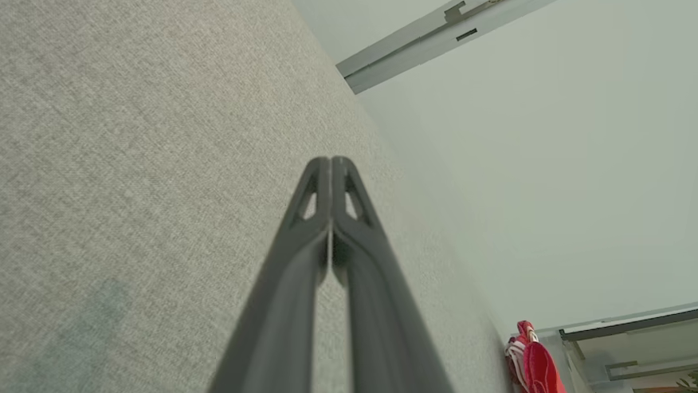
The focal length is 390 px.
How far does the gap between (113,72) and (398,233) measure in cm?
27.9

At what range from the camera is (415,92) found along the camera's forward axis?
0.743 metres

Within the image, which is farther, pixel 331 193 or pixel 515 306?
pixel 515 306

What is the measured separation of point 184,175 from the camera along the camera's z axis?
181 mm

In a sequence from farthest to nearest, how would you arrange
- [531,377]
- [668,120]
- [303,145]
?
[668,120] → [531,377] → [303,145]

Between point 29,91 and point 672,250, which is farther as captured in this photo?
point 672,250

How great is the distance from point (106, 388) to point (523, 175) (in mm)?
860

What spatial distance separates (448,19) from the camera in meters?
0.642

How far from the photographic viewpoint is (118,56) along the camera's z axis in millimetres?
165

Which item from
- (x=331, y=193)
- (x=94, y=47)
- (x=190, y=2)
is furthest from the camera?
(x=190, y=2)

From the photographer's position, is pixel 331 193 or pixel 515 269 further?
pixel 515 269

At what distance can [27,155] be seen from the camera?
0.412 feet

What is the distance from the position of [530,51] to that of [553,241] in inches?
19.94

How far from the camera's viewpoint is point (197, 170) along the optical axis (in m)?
0.189

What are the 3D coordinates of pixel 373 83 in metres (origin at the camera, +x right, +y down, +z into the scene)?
(0.049, -0.220, 0.737)

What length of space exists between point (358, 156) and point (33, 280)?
0.272 m

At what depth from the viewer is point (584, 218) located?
0.922 metres

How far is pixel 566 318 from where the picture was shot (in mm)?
1188

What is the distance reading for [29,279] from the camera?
120mm

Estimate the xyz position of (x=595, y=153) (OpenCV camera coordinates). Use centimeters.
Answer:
(49.3, -8.8, 79.9)

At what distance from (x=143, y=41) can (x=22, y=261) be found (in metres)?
0.116

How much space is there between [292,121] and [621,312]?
4.021 feet

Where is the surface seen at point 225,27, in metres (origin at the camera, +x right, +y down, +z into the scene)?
(-0.082, -0.112, 0.241)
